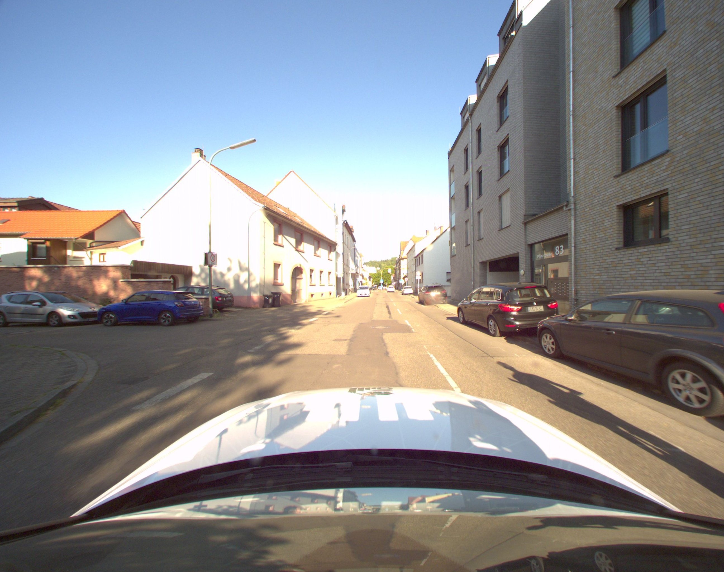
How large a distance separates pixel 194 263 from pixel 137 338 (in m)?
12.1

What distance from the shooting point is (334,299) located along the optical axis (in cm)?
2870

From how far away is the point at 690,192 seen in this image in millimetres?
6044

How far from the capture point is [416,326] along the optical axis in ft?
34.1

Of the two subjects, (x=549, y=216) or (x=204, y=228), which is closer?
(x=549, y=216)

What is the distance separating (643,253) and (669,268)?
776 millimetres

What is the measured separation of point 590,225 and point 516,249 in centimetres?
479

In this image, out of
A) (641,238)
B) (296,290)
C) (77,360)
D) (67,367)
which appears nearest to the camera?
(67,367)

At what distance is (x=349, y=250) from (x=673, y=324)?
48220mm

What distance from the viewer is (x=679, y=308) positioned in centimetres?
362

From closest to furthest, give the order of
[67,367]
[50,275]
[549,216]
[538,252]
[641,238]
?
1. [67,367]
2. [641,238]
3. [549,216]
4. [538,252]
5. [50,275]

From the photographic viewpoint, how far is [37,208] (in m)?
26.5

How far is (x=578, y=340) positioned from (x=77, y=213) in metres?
32.0

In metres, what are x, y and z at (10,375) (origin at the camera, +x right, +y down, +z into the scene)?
(-6.16, 1.56, 4.69)

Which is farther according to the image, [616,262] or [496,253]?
[496,253]

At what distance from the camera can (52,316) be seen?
11359mm

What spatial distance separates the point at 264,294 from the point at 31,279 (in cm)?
1157

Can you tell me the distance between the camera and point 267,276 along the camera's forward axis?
19.1 meters

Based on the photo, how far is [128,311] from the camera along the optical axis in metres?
11.2

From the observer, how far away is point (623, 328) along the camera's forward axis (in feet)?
13.7

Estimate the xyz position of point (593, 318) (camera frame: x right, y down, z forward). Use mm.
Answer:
(4173, 615, 4991)

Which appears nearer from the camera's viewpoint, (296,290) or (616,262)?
(616,262)

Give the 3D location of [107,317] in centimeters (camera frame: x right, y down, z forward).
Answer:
(-1078, 135, 1125)
